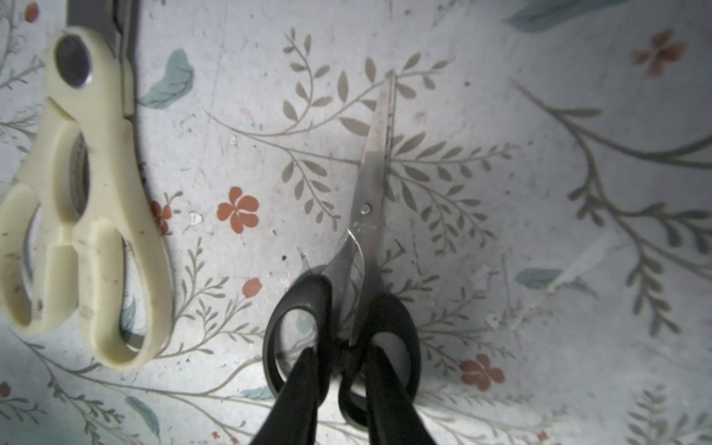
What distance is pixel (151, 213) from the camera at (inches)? around 4.0 in
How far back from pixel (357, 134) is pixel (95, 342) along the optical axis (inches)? around 0.9 in
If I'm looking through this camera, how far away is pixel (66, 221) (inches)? around 3.8 in
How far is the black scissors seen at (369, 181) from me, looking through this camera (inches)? around 3.3 in
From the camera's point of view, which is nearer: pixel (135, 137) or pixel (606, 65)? pixel (606, 65)
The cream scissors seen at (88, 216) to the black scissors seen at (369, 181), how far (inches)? around 4.1 in
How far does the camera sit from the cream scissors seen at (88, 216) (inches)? around 3.7 in
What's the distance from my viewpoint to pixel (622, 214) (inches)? around 2.9 in
